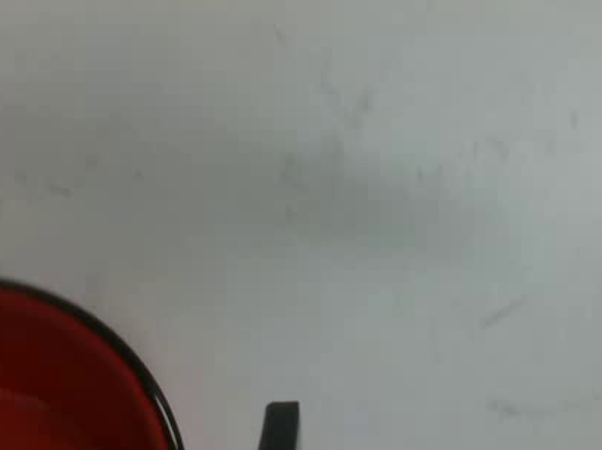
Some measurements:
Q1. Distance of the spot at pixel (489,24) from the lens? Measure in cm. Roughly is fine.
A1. 37 cm

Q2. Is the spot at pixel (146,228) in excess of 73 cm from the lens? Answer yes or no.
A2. No

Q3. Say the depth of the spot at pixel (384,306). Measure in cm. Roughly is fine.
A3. 34 cm

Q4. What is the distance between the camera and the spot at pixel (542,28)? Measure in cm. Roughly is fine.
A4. 36 cm

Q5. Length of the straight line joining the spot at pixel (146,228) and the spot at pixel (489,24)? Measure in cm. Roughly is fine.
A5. 16 cm

